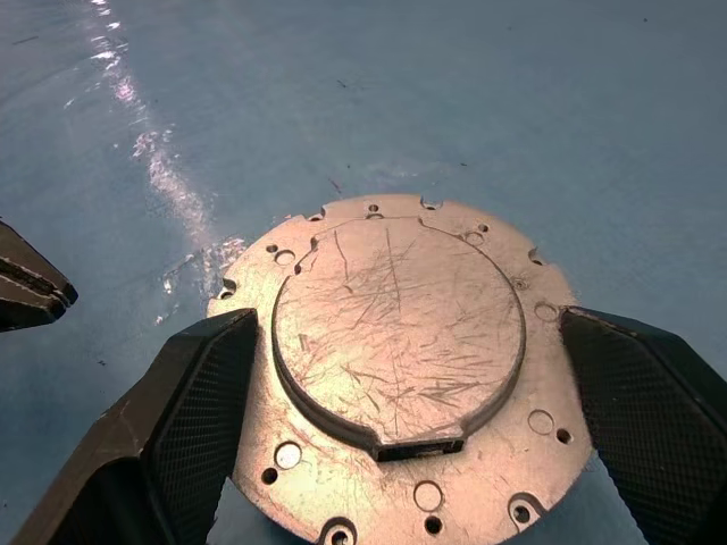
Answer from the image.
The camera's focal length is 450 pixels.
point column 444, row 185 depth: 203 millimetres
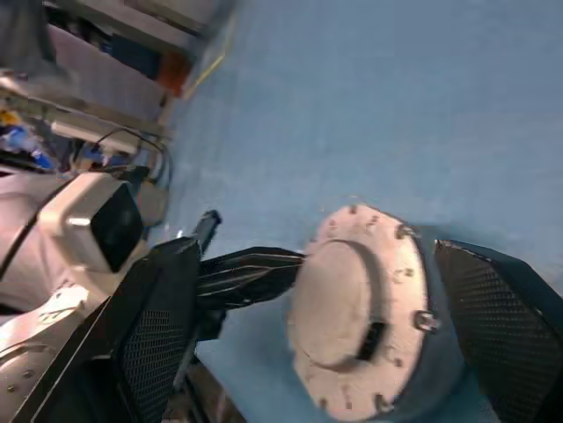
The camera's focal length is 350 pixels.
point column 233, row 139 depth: 492 millimetres
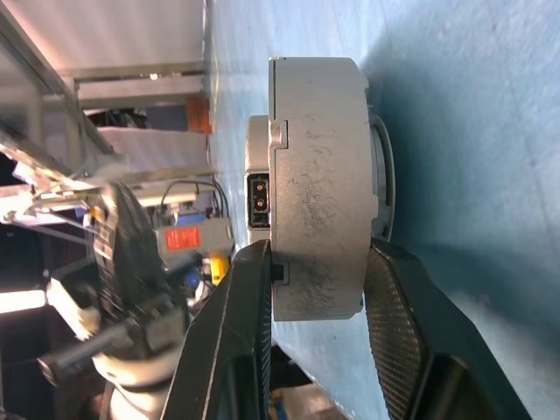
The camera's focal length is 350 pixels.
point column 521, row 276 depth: 75 millimetres
